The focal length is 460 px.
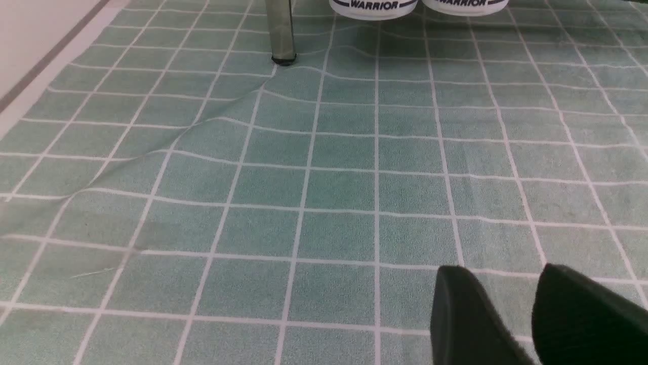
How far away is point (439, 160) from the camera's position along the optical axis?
33.5cm

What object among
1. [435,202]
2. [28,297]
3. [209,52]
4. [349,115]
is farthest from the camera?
[209,52]

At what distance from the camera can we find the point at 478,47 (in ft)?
1.501

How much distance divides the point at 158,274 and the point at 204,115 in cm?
15.5

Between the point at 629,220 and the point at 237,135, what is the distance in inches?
10.88

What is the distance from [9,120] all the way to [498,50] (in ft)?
1.450

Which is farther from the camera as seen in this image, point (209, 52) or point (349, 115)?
point (209, 52)

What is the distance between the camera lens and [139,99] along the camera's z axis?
15.41 inches

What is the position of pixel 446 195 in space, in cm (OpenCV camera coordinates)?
(8.1, 0.5, 30.9)

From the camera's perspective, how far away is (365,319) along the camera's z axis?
9.56 inches

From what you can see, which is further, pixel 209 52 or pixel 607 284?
pixel 209 52

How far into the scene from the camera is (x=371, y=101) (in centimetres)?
39.0

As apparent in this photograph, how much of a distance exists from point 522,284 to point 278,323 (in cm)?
13.8

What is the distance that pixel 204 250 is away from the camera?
276 mm

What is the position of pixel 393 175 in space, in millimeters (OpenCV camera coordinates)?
(47, -9, 324)

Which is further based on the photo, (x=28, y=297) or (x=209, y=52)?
(x=209, y=52)

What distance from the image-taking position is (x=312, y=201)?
306 mm

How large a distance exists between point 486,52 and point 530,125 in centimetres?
12.0

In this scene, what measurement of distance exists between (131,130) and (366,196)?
19.5 centimetres

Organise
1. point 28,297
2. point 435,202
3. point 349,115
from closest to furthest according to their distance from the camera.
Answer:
point 28,297, point 435,202, point 349,115

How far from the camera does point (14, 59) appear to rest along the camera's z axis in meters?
0.443

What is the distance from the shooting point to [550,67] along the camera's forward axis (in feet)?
1.407

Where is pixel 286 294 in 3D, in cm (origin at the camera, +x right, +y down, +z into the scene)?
(-2.3, 5.9, 25.4)
